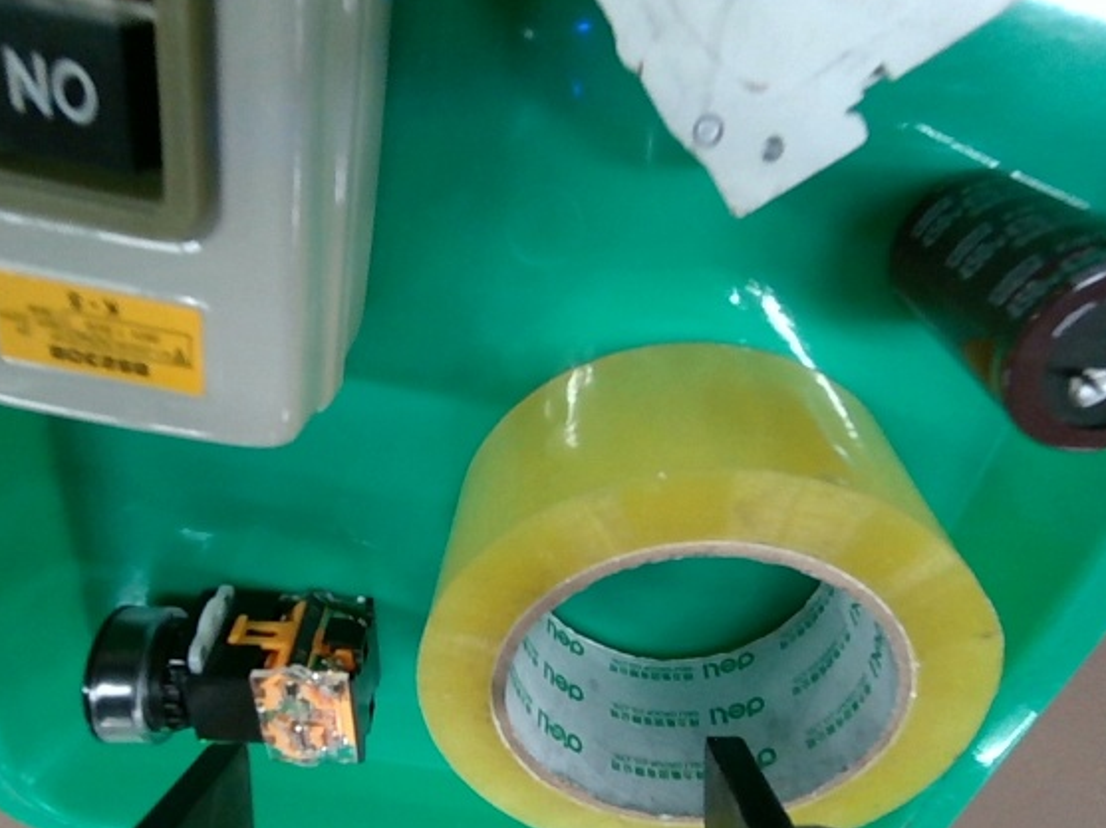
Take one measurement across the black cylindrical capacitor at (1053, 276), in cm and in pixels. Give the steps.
Actual size: about 3.1 cm
Endpoints: (996, 398), (1086, 209)
Apparent size = sqrt((1086 - 996)^2 + (398 - 209)^2) = 209 px
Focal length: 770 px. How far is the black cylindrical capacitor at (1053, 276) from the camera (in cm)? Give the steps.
Distance = focal length * actual size / apparent size = 770 * 3.1 / 209 = 11.4 cm
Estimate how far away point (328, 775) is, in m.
0.237
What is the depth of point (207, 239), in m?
0.103
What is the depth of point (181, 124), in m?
0.094
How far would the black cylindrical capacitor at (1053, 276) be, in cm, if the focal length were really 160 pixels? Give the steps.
Distance = focal length * actual size / apparent size = 160 * 3.1 / 209 = 2.4 cm
